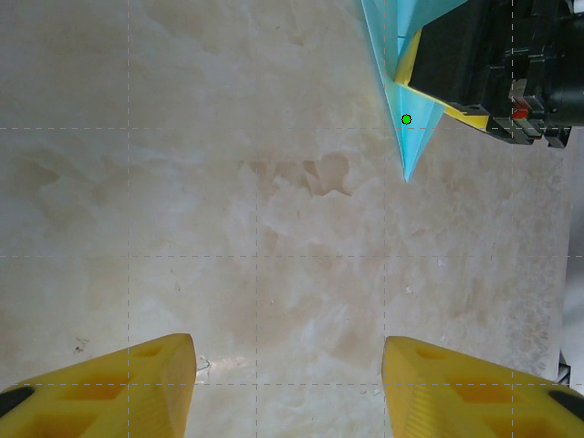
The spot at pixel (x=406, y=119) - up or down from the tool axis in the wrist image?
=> up
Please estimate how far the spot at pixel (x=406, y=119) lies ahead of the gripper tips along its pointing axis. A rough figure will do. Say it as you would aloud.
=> eight inches
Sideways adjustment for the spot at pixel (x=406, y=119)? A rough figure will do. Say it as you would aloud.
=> right three inches
